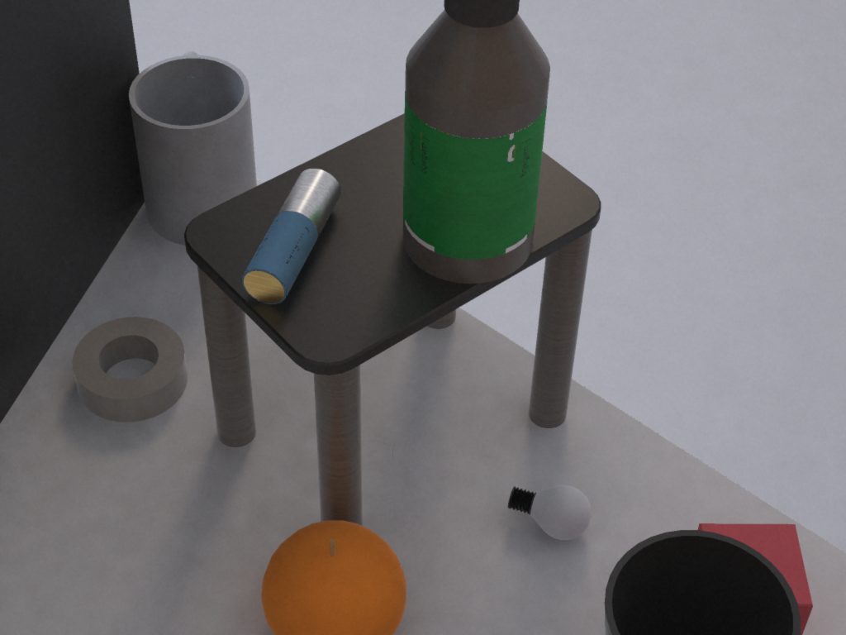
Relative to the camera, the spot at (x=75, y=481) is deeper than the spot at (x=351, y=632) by 109mm.
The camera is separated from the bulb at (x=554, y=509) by 744mm.
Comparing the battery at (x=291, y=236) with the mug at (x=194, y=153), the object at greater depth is the mug.
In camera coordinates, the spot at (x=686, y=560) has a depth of 651mm.
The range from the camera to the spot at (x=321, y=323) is 655mm.
